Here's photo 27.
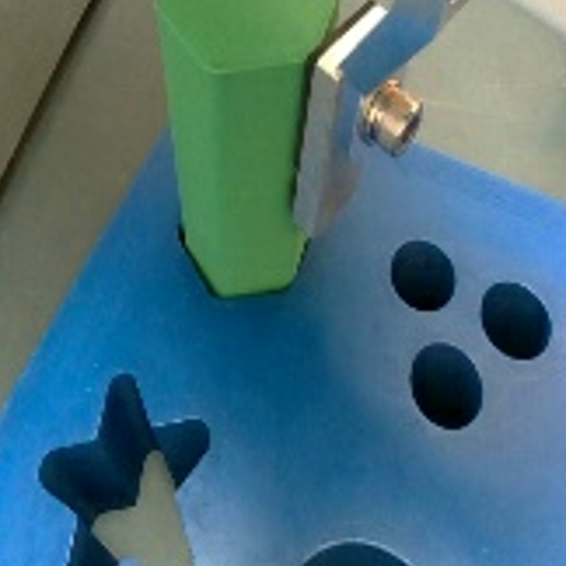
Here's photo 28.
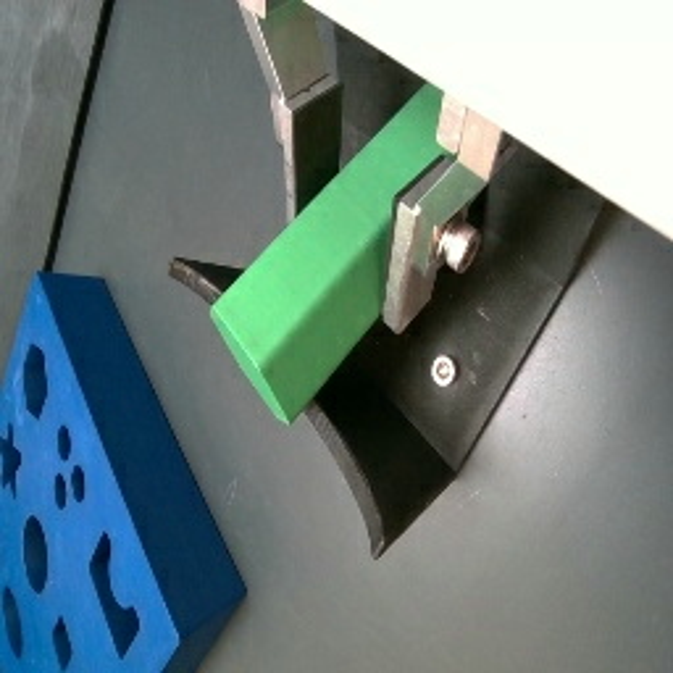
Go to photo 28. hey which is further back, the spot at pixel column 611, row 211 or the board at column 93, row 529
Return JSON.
{"result": "board at column 93, row 529"}
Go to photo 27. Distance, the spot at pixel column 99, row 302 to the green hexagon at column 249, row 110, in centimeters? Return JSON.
{"result_cm": 8.2}
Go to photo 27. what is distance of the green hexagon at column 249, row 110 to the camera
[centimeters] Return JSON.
{"result_cm": 11.8}
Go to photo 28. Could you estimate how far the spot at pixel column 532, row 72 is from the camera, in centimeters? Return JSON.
{"result_cm": 6.2}
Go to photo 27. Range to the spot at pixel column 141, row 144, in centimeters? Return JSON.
{"result_cm": 25.5}
